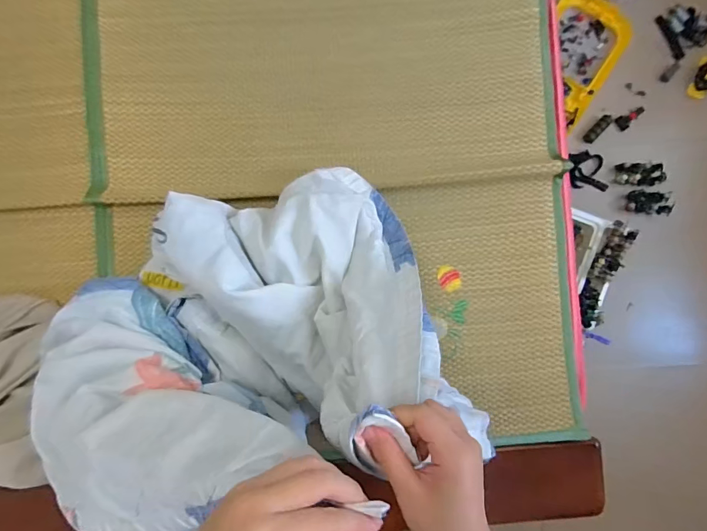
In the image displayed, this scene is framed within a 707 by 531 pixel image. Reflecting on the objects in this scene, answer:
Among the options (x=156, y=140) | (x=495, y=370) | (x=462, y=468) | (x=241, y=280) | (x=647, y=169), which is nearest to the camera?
(x=462, y=468)

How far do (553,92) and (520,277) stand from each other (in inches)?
11.80

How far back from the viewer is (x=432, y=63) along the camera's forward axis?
696mm

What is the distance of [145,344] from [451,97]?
58.3 centimetres

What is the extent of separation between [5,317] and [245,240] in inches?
16.55

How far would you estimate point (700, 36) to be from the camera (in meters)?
1.061

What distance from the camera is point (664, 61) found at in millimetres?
1080

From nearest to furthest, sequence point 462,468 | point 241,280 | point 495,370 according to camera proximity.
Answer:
point 462,468, point 241,280, point 495,370

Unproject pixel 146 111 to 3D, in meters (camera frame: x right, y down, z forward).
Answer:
(-0.328, -0.243, 0.712)

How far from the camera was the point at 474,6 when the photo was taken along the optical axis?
2.280 ft

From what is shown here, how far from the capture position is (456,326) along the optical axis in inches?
25.74

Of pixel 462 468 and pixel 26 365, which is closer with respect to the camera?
pixel 462 468

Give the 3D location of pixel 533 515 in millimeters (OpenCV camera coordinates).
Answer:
(268, 371, 587)

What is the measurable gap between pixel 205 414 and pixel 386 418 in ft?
0.756

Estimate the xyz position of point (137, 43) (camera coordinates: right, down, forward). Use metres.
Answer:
(-0.340, -0.350, 0.717)

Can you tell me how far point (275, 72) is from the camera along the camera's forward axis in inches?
28.56

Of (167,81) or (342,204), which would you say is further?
(167,81)

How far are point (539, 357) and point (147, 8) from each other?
32.84 inches

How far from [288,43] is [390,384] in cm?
60.9

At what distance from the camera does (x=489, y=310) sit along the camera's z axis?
0.656m

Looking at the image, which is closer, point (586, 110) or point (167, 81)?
point (167, 81)

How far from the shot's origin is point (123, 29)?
2.354 feet

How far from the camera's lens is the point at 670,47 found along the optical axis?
1.078 m
